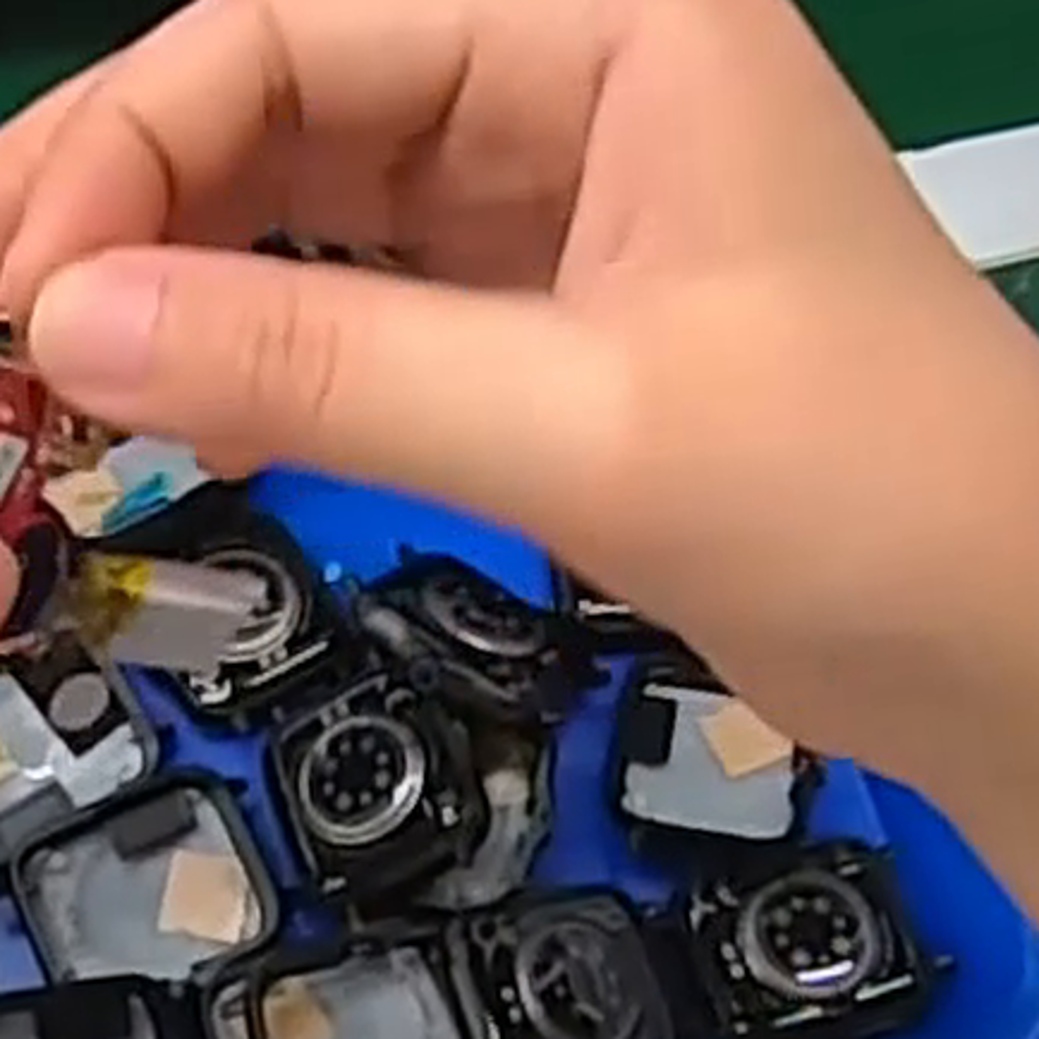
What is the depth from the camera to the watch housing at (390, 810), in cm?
34.1
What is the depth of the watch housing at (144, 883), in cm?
33.8
